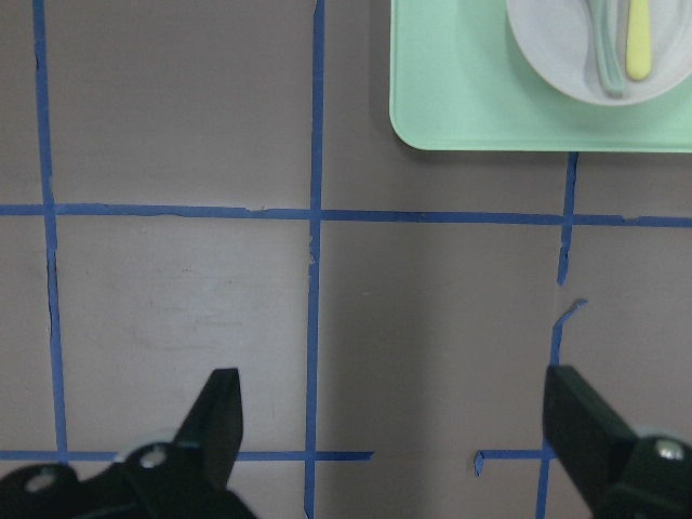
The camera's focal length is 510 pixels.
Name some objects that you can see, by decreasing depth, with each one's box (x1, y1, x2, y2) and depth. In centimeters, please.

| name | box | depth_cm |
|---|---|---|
| light green tray | [390, 0, 692, 152] | 44.7 |
| light teal utensil | [588, 0, 625, 97] | 44.6 |
| yellow utensil handle | [626, 0, 652, 80] | 44.1 |

